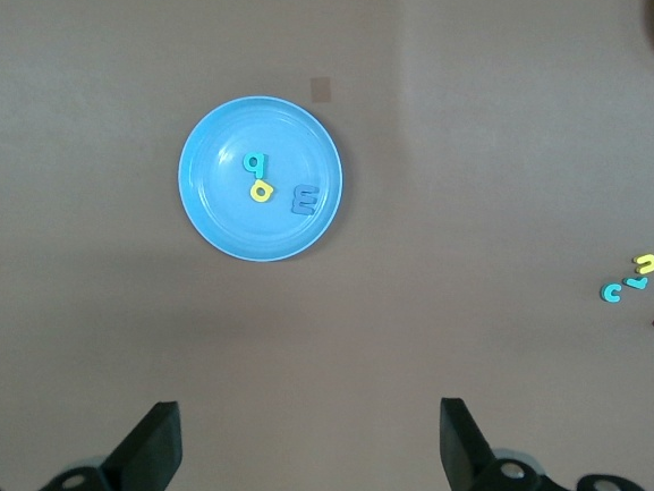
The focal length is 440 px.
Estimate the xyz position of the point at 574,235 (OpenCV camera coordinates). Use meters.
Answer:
(0.320, -0.013, 0.556)

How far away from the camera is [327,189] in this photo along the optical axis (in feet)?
1.791

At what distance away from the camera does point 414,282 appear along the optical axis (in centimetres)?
57.2

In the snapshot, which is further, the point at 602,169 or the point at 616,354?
the point at 616,354

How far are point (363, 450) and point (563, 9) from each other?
625 mm

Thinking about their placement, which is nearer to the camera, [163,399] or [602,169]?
[602,169]

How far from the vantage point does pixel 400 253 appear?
22.29 inches

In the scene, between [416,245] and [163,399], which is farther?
[163,399]

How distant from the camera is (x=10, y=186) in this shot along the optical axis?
0.567 m

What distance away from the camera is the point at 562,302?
1.871ft

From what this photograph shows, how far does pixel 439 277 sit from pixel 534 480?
48.0 cm

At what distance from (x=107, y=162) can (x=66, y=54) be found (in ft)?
0.447

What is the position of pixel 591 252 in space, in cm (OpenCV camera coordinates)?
(34.4, 0.9, 55.9)

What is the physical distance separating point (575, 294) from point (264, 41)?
0.511 m

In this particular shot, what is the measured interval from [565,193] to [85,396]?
693mm

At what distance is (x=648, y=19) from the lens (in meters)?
0.516

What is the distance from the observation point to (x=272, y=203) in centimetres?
55.5

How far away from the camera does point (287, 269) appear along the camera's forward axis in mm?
573

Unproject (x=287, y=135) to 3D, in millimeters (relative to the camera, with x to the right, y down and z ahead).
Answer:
(-48, -135, 540)

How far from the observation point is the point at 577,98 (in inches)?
20.90

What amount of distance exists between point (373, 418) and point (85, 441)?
0.402 meters
